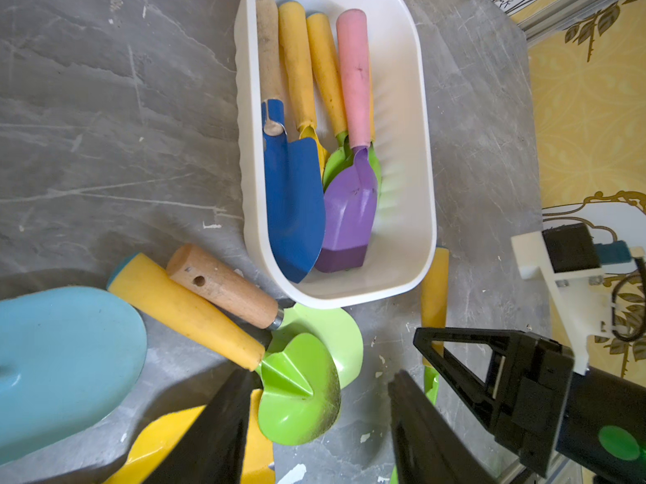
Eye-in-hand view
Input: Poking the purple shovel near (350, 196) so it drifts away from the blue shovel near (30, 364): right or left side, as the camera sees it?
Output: Left.
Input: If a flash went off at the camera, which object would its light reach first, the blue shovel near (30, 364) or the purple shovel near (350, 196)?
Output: The blue shovel.
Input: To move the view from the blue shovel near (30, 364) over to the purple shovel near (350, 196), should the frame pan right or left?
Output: Right.
